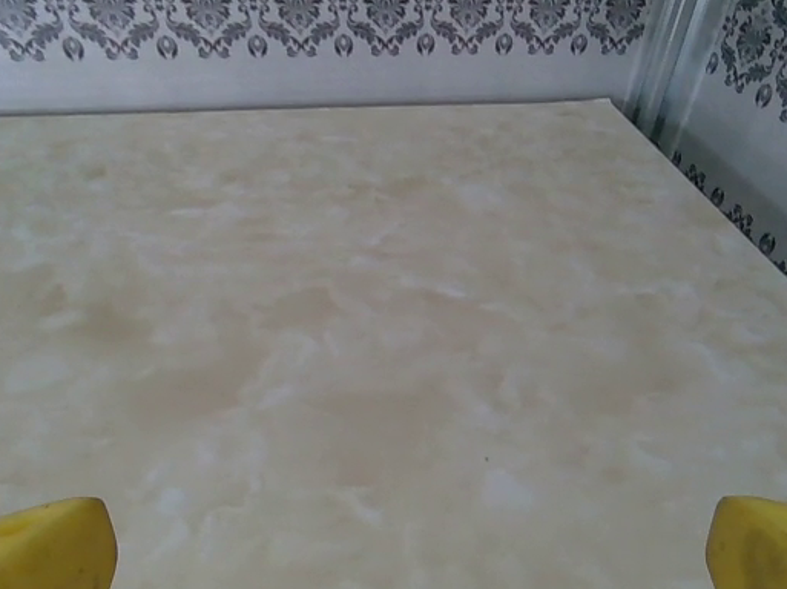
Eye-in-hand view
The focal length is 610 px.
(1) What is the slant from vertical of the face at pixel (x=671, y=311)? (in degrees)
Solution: 90
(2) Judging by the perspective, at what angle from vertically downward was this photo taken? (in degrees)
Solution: 49
